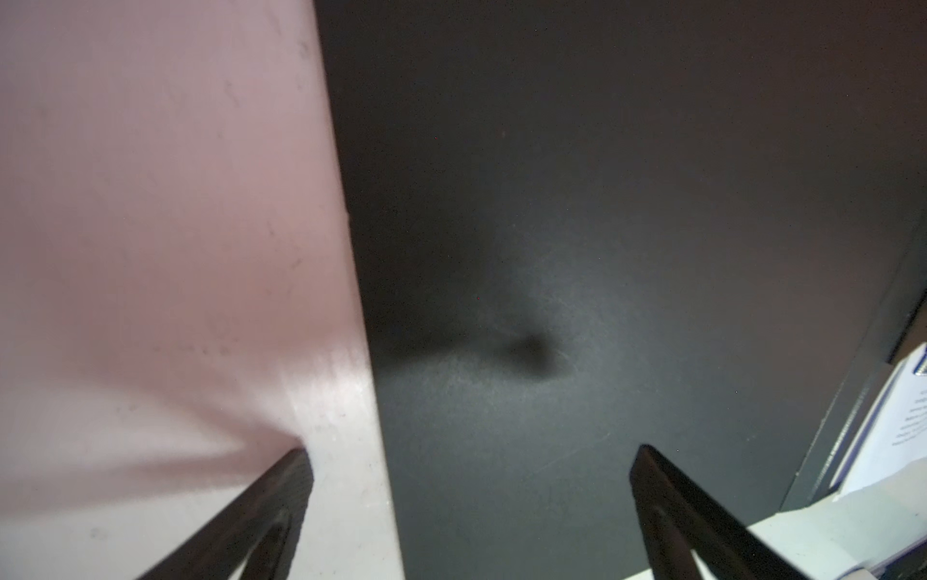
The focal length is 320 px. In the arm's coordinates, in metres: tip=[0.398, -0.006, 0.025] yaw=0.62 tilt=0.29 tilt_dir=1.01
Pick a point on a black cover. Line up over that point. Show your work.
Black cover: at (601, 201)
Spot straight below the gripper: (449, 434)
Gap right in the picture ≈ 0.044 m
Gap up in the picture ≈ 0.070 m
Picture right, in the arm's axes = (cos(yaw), sin(yaw)) = (cos(0.62), sin(0.62)) = (0.814, 0.581)
Picture up, in the arm's axes = (-sin(yaw), cos(yaw)) = (-0.581, 0.814)
Move = gap right × picture right + gap up × picture up = 0.044 × (0.814, 0.581) + 0.070 × (-0.581, 0.814) = (-0.005, 0.083) m
Target = tip + move = (0.398, -0.006) + (-0.005, 0.083) = (0.393, 0.077) m
Distance to move = √((-0.005)² + 0.083²) = 0.083 m
Lined up before moving (within 0.02 m)? 0.083 ≥ 0.02, so no
